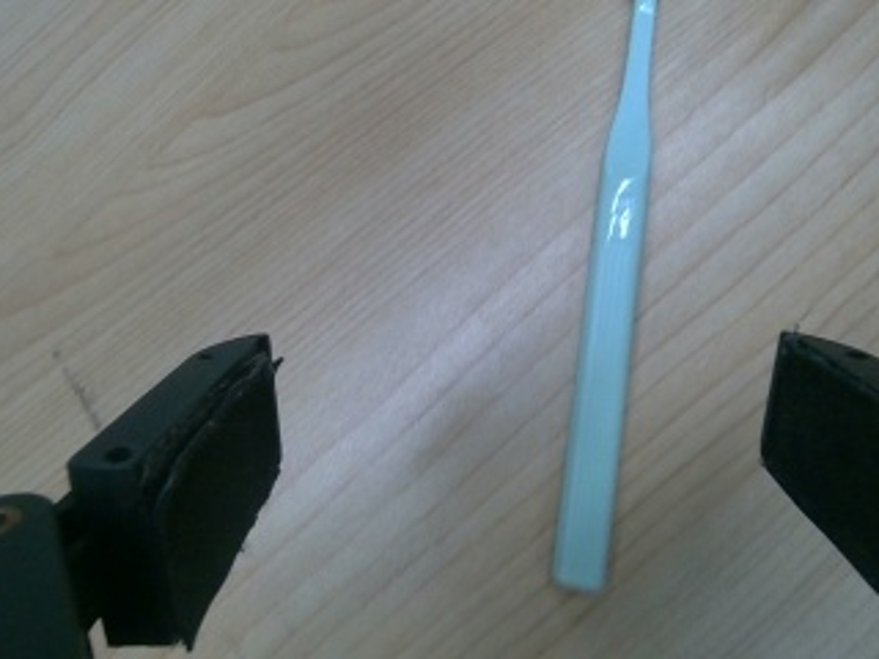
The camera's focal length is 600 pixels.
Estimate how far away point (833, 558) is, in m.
0.137
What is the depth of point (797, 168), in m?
0.150
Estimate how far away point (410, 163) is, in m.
0.169
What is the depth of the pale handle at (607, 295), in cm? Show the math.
Real size ~ 1.2 cm
Edge pixels: (588, 293), (637, 298)
Size in pixels = sqrt((637 - 588)**2 + (298 - 293)**2) = 49 px
Depth = focal length * real size / size in pixels = 600 * 1.2 / 49 = 14.7 cm
